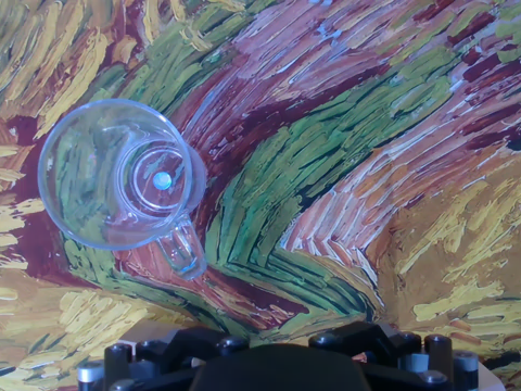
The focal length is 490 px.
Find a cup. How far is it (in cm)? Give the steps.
Position in the image: (124, 173)
Endpoints: (42, 150), (197, 203)
Span in pixels = √((197 − 42)² + (203 − 150)²) = 164 px
Actual span ≈ 13.5 cm
Depth = focal length × actual span ÷ span in pixels = 490 × 13.5 ÷ 164 = 40.3 cm
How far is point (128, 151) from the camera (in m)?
0.41
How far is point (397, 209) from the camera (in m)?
0.42
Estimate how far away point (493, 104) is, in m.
0.42
